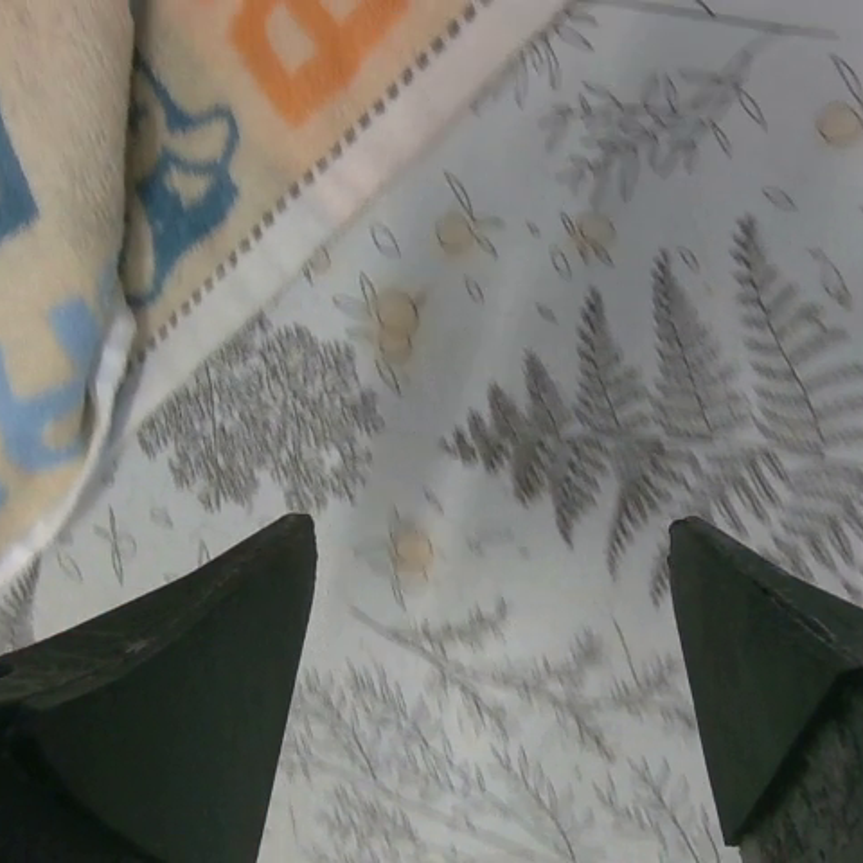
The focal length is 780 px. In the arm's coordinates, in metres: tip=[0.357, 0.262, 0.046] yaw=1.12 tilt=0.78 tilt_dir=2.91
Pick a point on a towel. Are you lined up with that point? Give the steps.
Towel: at (13, 160)
Going straight down, the gripper lands at: (531, 487)
Offset right in the image ≈ -0.119 m
Offset up in the image ≈ 0.079 m
Image right, in the arm's axes = (cos(yaw), sin(yaw)) = (cos(1.12), sin(1.12)) = (0.436, 0.900)
Image up, in the arm's axes = (-sin(yaw), cos(yaw)) = (-0.900, 0.436)
Move = offset right · image right + offset up · image up = -0.119 · (0.436, 0.900) + 0.079 · (-0.900, 0.436) = (-0.123, -0.073) m
Goal = tip + move = (0.357, 0.262) + (-0.123, -0.073) = (0.234, 0.189) m
Distance to move = √((-0.123)² + (-0.073)²) = 0.143 m
Lined up (within 0.02 m)? 0.143 ≥ 0.02, so no
